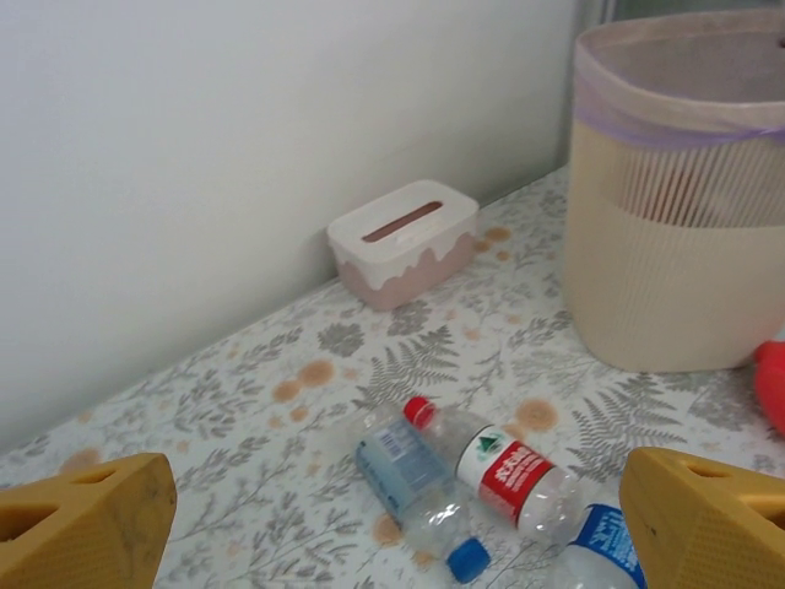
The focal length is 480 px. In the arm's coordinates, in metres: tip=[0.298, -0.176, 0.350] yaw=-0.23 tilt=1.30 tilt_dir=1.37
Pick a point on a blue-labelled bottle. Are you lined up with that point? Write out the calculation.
Blue-labelled bottle: pixel (410, 473)
Going straight down, the gripper lands: below the image
Offset right in the image ≈ -0.019 m
Offset up in the image ≈ 0.163 m
Image right, in the arm's axes = (cos(yaw), sin(yaw)) = (cos(-0.23), sin(-0.23)) = (0.974, -0.228)
Image up, in the arm's axes = (-sin(yaw), cos(yaw)) = (0.228, 0.974)
Move = offset right × image right + offset up × image up = -0.019 × (0.974, -0.228) + 0.163 × (0.228, 0.974) = (0.019, 0.163) m
Goal = tip + move = (0.298, -0.176) + (0.019, 0.163) = (0.317, -0.013) m
Distance to move = √(0.019² + 0.163²) = 0.164 m
Lined up (within 0.02 m)? 0.164 ≥ 0.02, so no
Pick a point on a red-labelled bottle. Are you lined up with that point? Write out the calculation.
Red-labelled bottle: pixel (512, 470)
Going straight down, the gripper lands: below the image
Offset right in the image ≈ 0.065 m
Offset up in the image ≈ 0.154 m
Image right, in the arm's axes = (cos(yaw), sin(yaw)) = (cos(-0.23), sin(-0.23)) = (0.974, -0.228)
Image up, in the arm's axes = (-sin(yaw), cos(yaw)) = (0.228, 0.974)
Move = offset right × image right + offset up × image up = 0.065 × (0.974, -0.228) + 0.154 × (0.228, 0.974) = (0.098, 0.135) m
Goal = tip + move = (0.298, -0.176) + (0.098, 0.135) = (0.396, -0.041) m
Distance to move = √(0.098² + 0.135²) = 0.167 m
Lined up (within 0.02 m)? 0.167 ≥ 0.02, so no
